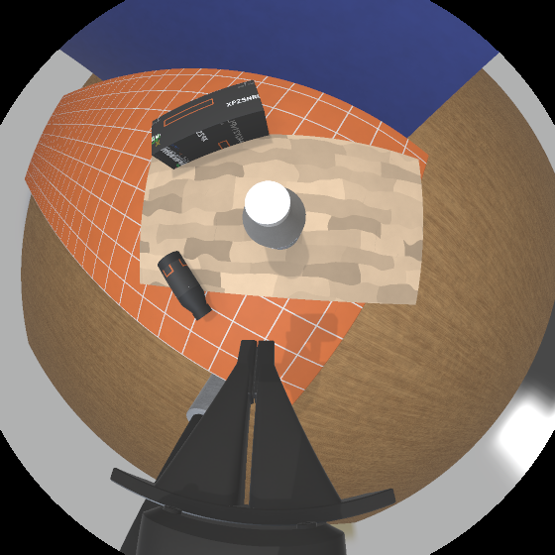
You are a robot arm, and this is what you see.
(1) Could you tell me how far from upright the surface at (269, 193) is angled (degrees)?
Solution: ~90°
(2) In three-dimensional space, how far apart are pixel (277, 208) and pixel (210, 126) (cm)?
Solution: ~20.4 cm
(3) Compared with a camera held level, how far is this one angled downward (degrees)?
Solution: ~82°
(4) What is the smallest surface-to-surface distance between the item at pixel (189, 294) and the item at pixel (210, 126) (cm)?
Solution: ~15.2 cm
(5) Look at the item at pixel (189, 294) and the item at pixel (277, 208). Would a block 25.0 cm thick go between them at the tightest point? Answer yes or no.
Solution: No
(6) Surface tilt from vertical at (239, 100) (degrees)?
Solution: ~90°
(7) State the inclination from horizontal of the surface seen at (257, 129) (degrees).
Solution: ~90°
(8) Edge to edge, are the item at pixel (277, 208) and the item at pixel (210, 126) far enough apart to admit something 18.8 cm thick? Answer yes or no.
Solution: No
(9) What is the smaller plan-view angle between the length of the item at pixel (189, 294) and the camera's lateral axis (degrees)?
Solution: ~55°
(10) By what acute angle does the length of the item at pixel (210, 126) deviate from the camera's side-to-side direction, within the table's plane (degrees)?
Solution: ~14°
